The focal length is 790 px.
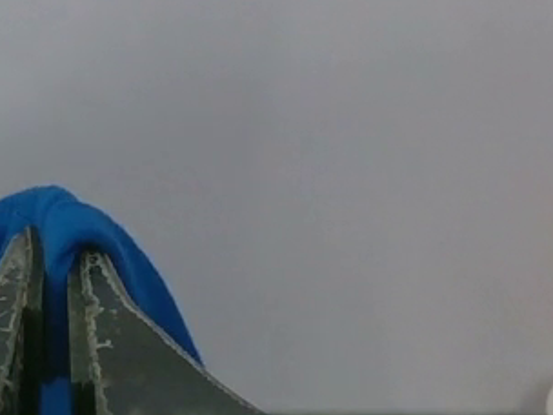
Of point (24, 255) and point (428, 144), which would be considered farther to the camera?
point (428, 144)

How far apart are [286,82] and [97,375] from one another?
1.300ft

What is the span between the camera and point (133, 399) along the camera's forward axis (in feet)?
0.250

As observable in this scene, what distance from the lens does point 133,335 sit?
9.5 centimetres

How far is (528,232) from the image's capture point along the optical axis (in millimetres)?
546

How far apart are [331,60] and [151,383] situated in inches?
15.41

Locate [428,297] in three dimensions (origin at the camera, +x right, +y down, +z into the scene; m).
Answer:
(0.100, 0.061, 0.592)

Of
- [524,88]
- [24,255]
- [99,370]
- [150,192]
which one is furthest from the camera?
[150,192]

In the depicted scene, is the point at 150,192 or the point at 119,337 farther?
the point at 150,192

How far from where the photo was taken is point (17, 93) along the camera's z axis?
1.554 ft

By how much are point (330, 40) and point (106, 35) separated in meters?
0.126

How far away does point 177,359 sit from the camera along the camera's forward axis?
0.292 ft

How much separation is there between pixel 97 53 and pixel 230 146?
4.06 inches

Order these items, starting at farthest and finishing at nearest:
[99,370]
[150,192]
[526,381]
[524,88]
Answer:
[526,381] > [150,192] > [524,88] > [99,370]

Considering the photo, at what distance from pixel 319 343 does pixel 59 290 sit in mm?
529

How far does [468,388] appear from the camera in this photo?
0.660 meters

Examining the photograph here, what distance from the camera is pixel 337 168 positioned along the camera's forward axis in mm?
512

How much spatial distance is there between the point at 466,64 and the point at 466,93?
0.063 feet

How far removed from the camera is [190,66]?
460 mm

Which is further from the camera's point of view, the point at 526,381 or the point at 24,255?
the point at 526,381

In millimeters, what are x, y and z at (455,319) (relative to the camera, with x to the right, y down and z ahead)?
(120, 77, 607)

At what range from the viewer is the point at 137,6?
43.3 cm

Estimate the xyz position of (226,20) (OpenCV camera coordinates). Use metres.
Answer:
(-0.028, -0.104, 0.439)
